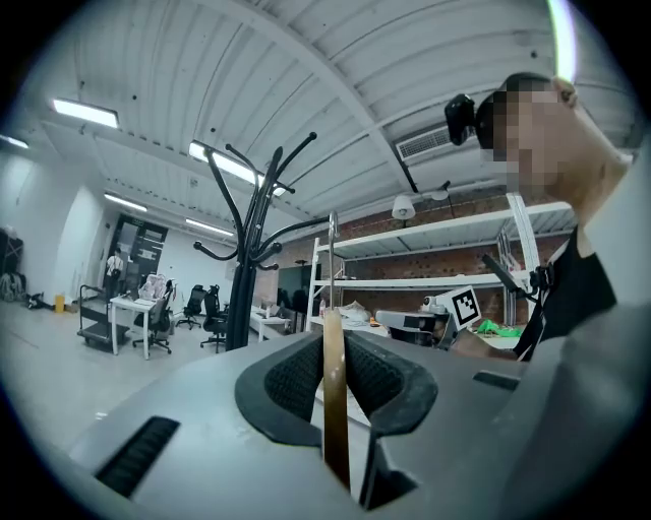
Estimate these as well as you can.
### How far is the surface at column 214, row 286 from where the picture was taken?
about 2.66 meters

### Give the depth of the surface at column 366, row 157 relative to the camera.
about 1.63 meters

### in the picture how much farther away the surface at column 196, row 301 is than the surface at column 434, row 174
about 2.03 meters

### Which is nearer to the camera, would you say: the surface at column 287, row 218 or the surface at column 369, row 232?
the surface at column 369, row 232

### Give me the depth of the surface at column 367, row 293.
about 1.98 meters

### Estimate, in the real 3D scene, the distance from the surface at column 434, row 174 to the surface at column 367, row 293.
about 1.63 meters

